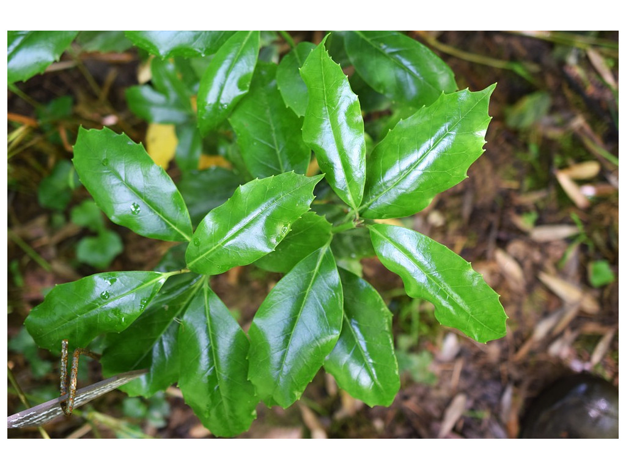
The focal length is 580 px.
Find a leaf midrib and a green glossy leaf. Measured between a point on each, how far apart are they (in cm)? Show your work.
Leaf midrib: at (334, 131), depth ≈ 28.9 cm
Green glossy leaf: at (335, 125), depth ≈ 28.8 cm
Offset across the image ≈ 0.3 cm
Depth offset = 28.9 - 28.8 = 0.1 cm
Straight-line distance = √(offset across the image² + depth offset²) = √(0.3² + 0.1²) = 0.3 cm
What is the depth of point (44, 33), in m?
0.34
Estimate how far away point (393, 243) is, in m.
0.29
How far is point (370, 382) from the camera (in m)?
0.32
